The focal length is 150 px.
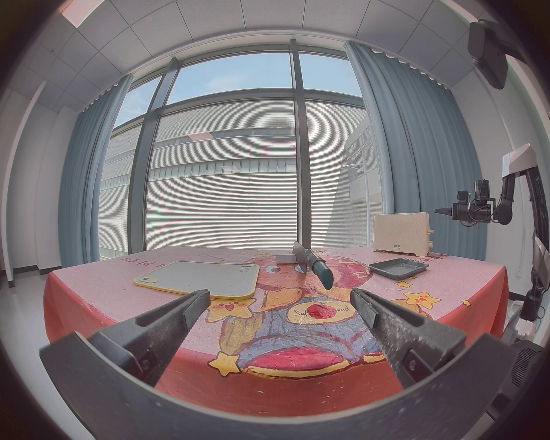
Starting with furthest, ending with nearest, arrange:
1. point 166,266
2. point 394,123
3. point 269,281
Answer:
point 394,123, point 166,266, point 269,281

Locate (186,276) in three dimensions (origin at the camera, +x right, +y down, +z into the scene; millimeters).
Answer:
(-163, 105, 245)

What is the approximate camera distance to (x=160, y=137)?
38.79 inches

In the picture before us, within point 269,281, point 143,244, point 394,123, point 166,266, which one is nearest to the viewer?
point 269,281

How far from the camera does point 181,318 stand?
6.3cm

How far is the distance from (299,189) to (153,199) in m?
1.10

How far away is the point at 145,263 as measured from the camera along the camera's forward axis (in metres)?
0.29

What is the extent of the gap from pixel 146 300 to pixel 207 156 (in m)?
1.04

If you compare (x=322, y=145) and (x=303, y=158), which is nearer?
(x=303, y=158)

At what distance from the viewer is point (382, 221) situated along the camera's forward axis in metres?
0.45

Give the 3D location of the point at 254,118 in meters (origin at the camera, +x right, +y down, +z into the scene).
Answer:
(-0.150, -0.743, 0.963)

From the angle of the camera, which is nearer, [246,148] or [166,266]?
[166,266]

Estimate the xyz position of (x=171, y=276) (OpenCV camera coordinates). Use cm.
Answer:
(-19.2, 10.4, 23.4)

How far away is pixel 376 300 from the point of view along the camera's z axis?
73 millimetres

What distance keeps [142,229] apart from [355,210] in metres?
1.60

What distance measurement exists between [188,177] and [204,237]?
45.1 centimetres

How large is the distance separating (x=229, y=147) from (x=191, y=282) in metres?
0.98

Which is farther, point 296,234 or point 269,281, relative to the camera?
point 296,234

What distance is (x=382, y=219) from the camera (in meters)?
0.45

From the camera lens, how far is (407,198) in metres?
0.63

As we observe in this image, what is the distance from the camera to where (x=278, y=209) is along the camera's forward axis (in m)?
0.96

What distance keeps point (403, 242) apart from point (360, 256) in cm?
15.4

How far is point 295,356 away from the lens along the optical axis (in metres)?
0.09
